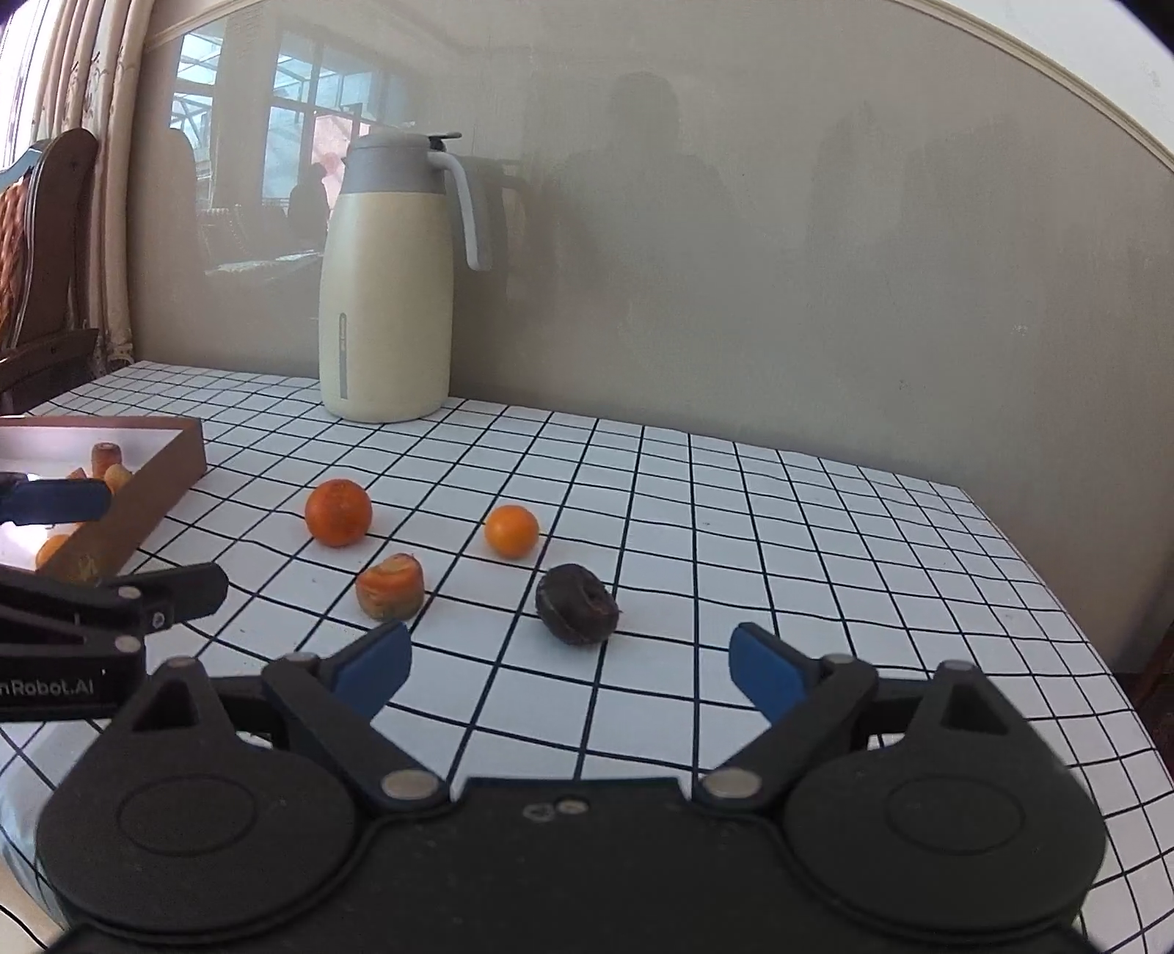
Of the dark fruit at (x=577, y=607) and the jug, which one is farther from the camera? the jug
In the real world, how wide is the dark fruit at (x=577, y=607)? A rough figure will do. 0.04 metres
